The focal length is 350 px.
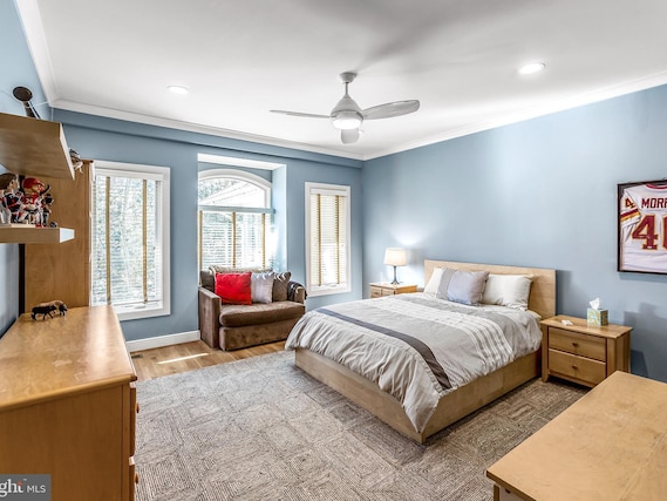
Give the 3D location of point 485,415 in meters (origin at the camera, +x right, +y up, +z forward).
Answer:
(1.17, -1.27, 2.67)

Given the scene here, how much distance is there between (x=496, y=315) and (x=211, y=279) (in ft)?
11.5

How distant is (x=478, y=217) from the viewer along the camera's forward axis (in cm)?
435

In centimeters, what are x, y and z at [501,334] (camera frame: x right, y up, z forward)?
(142, -71, 295)

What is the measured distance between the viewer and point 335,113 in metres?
2.85

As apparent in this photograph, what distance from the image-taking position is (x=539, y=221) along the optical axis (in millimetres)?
3772

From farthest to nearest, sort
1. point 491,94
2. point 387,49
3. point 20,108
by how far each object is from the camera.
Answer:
1. point 491,94
2. point 387,49
3. point 20,108

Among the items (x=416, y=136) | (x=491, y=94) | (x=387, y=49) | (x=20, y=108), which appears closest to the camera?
(x=20, y=108)

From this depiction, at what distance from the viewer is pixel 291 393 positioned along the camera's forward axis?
3.11 meters

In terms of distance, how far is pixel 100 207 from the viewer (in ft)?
13.2

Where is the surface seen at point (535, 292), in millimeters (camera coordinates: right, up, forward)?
(2175, -455, 3745)

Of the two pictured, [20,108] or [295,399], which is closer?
[20,108]

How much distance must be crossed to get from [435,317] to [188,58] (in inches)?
116

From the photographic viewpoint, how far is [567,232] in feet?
11.6

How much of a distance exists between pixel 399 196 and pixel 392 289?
147 centimetres

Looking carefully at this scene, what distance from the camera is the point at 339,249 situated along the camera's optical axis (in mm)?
5980

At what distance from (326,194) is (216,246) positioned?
190cm

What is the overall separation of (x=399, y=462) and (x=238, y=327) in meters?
2.60

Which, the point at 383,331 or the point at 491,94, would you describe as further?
the point at 491,94

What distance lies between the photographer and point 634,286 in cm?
311

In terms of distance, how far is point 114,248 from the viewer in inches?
164

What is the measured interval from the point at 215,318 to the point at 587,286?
399 centimetres
